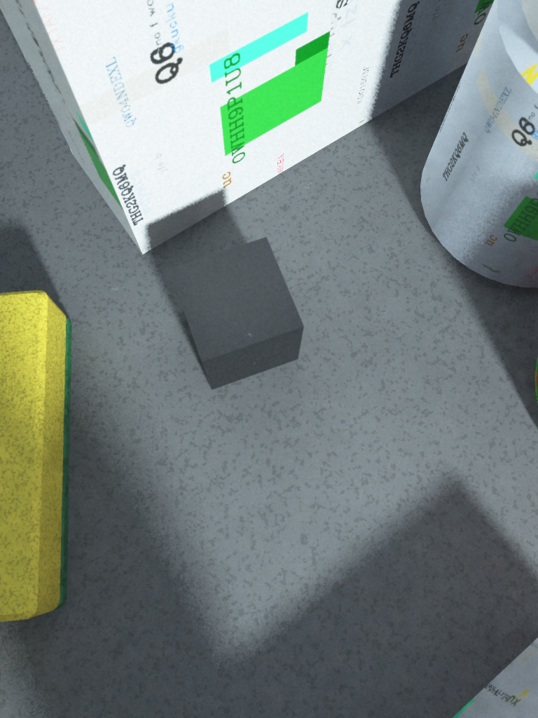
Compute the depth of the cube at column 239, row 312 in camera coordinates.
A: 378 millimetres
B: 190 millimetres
B
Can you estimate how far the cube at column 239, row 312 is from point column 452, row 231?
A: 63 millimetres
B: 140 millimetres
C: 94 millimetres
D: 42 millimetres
C
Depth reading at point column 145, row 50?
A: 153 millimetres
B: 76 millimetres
A
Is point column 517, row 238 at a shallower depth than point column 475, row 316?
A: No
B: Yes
B
